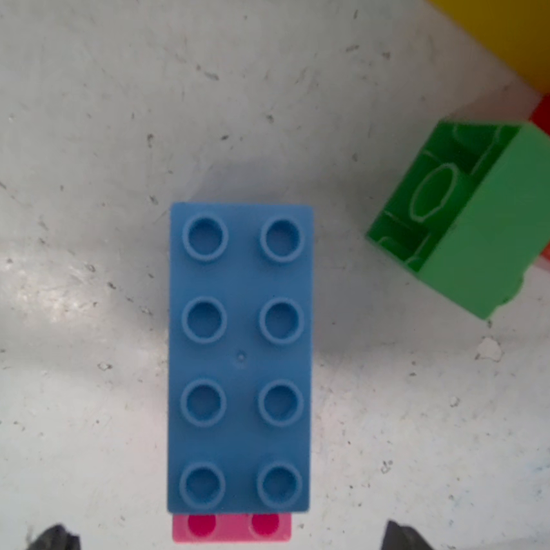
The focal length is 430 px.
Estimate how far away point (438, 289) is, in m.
0.09
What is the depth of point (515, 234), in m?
0.09
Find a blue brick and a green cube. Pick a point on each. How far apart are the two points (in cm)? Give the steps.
Blue brick: pixel (241, 293), depth ≈ 9.0 cm
Green cube: pixel (494, 186), depth ≈ 8.2 cm
Offset in the image plane ≈ 5.1 cm
Depth offset = 9.0 - 8.2 = 0.8 cm
Straight-line distance = sqrt(offset in the image plane^2 + depth offset^2) = sqrt(5.1^2 + 0.8^2) = 5.2 cm
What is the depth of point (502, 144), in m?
0.09
